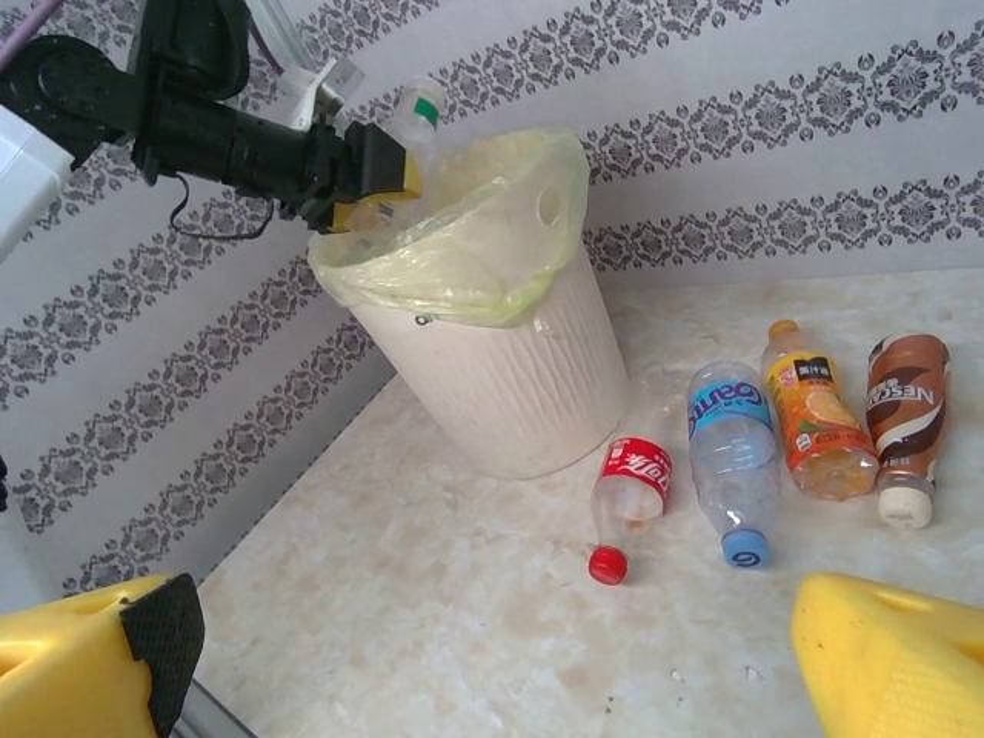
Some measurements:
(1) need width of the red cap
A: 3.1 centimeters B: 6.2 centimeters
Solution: A
